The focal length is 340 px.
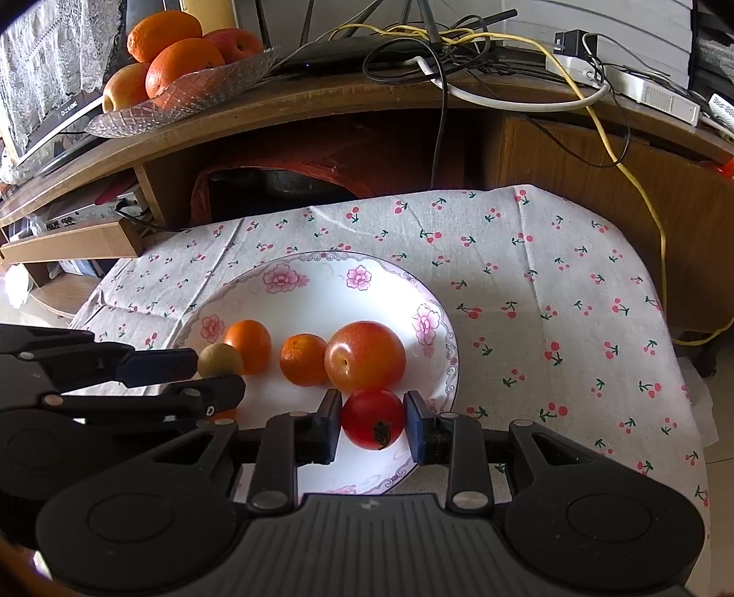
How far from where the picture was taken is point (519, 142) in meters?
0.256

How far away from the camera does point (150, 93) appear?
227 mm

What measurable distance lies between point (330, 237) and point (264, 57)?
20.9 cm

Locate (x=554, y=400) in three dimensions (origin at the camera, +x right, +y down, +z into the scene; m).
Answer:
(0.111, 0.049, 0.180)

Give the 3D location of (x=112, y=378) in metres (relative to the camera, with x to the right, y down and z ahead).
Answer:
(-0.126, 0.029, 0.131)

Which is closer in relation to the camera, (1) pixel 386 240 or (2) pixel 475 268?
(2) pixel 475 268

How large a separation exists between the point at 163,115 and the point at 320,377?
11.75 inches

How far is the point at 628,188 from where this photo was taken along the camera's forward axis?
0.241 metres

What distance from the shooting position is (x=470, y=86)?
22.5 cm

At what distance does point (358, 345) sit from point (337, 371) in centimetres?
1.8

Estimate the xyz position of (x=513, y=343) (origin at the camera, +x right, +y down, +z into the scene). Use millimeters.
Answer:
(94, 16, 211)

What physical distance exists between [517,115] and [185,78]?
0.294m

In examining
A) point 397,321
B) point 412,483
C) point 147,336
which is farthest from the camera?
point 147,336

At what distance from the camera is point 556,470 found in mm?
60

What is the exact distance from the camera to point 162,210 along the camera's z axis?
14.24 inches

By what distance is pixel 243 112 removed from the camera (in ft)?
0.821

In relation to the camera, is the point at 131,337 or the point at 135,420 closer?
the point at 135,420

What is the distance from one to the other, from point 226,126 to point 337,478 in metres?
0.299

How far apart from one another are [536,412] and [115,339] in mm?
356

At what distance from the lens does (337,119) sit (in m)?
0.387

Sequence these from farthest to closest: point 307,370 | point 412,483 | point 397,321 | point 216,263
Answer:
point 216,263
point 397,321
point 307,370
point 412,483

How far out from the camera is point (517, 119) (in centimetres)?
24.2

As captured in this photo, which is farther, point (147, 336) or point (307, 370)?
point (147, 336)
